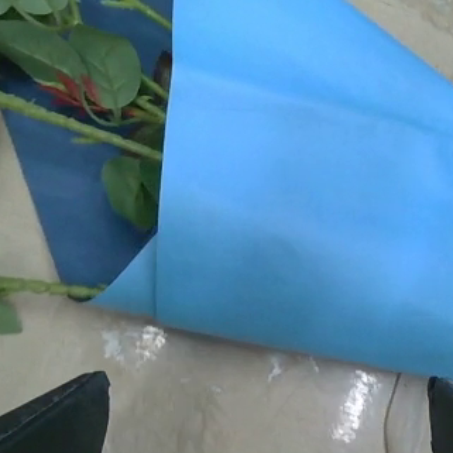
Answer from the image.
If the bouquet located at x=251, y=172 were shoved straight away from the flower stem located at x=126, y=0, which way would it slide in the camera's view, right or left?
right
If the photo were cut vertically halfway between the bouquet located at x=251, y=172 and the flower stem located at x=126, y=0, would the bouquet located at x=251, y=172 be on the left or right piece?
right
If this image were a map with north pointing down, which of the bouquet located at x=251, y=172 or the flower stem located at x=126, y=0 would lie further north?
the bouquet
